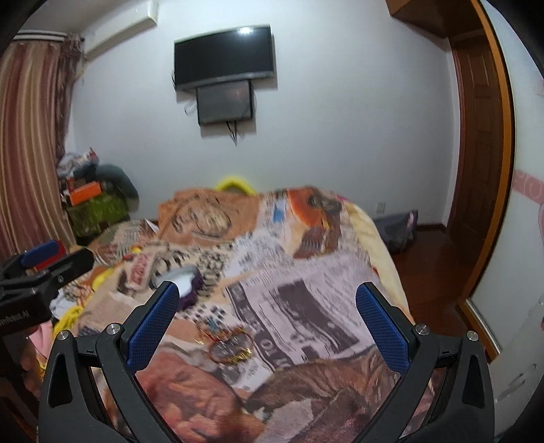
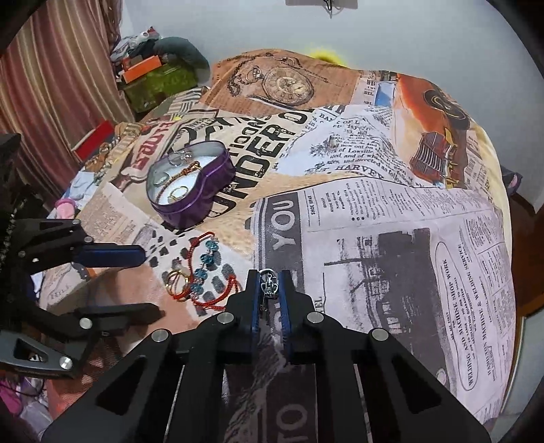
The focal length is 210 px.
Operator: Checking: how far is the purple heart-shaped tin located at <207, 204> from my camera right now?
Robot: About 202 millimetres.
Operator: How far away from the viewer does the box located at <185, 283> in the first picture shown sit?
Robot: 385 millimetres, roughly.
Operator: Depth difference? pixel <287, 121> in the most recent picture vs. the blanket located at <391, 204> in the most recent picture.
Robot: Around 116 millimetres deeper.
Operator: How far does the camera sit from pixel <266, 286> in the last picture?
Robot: Approximately 118 millimetres.
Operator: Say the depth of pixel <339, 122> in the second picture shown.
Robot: 267 millimetres.
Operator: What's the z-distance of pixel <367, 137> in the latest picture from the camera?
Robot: Around 224 millimetres.
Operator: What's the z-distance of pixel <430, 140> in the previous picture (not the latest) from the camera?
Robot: I'd estimate 1301 millimetres.
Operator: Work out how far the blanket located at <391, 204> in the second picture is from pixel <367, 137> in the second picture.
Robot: Best guess: 120 millimetres.
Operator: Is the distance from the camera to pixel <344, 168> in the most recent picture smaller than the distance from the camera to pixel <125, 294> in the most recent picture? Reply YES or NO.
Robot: NO
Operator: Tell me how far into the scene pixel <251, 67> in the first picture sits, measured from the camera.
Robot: 1148 millimetres, roughly.
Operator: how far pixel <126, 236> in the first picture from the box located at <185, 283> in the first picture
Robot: Approximately 881 millimetres.
